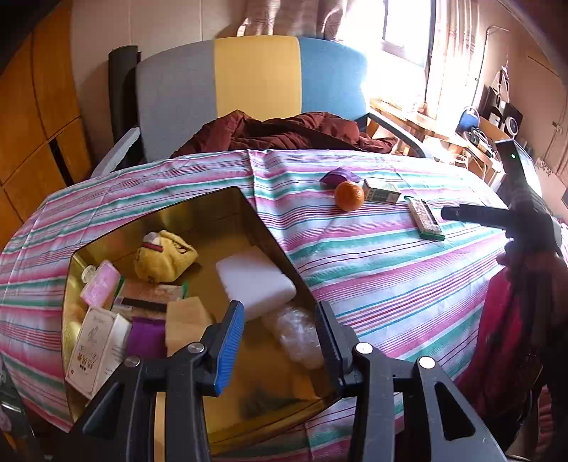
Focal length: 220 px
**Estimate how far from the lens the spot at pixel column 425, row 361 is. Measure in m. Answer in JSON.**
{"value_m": 0.060}

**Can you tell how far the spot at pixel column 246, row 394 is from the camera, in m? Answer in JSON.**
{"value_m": 0.175}

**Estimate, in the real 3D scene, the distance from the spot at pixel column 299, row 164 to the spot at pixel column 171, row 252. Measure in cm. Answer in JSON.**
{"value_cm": 31.8}

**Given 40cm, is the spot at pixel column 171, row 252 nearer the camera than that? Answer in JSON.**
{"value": true}

